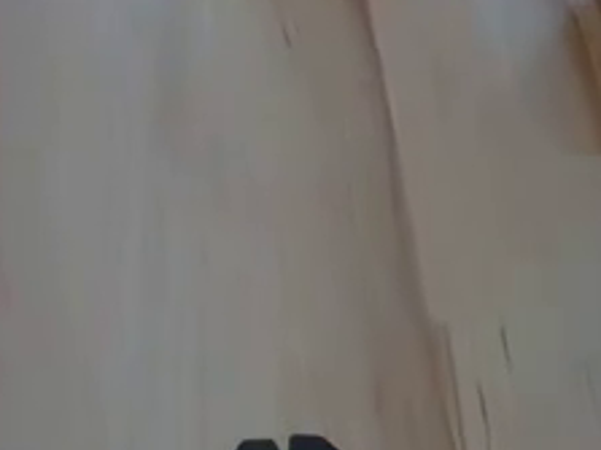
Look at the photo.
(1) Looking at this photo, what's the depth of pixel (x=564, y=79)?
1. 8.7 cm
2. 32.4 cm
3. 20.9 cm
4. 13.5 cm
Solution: 2
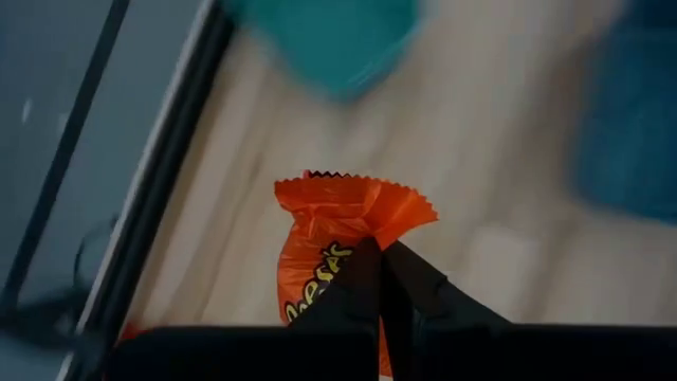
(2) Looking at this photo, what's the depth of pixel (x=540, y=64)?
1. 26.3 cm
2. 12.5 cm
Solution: 1
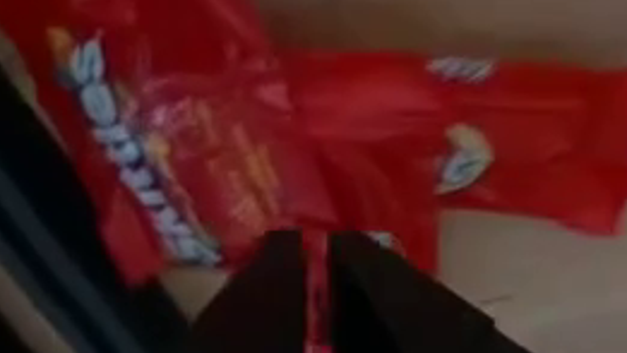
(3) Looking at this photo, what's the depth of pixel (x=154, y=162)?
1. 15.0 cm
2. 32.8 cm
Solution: 1
